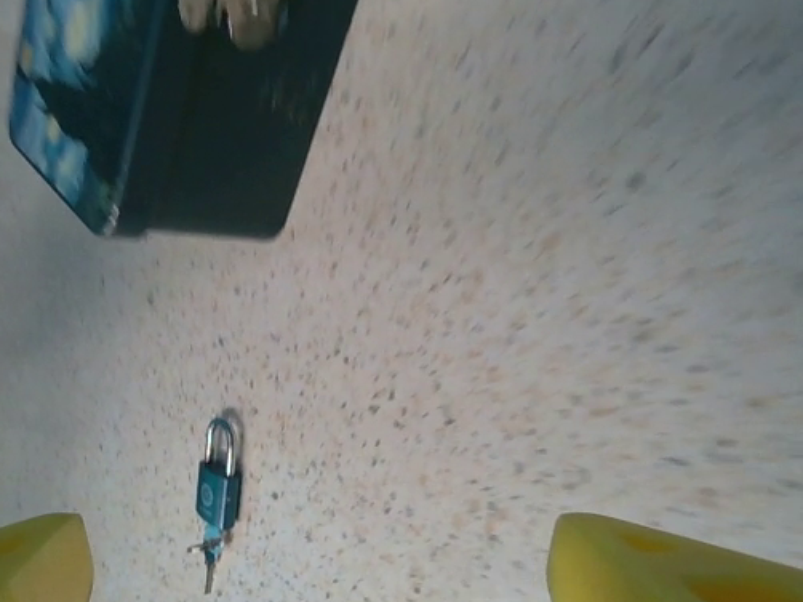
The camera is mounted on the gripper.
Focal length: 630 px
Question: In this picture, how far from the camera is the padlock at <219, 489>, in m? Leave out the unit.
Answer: 0.278

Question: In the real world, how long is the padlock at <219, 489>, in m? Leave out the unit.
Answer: 0.047

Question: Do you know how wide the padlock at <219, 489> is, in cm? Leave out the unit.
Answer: 2.0

